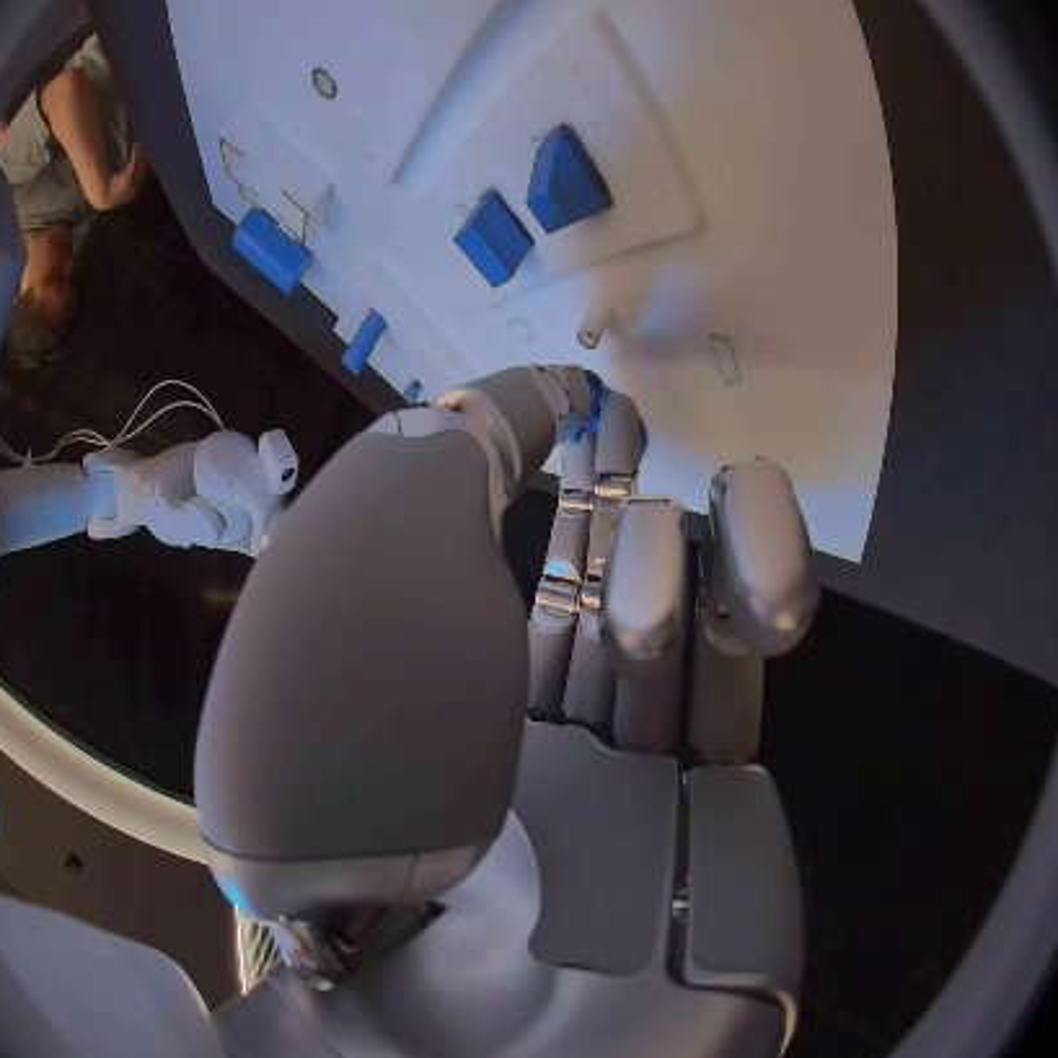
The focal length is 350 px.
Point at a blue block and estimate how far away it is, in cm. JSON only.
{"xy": [492, 236], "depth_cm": 10.4}
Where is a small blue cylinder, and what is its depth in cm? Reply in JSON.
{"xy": [368, 334], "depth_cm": 22.9}
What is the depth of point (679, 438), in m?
0.166
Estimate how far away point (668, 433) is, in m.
0.168
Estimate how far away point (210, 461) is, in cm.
31.5
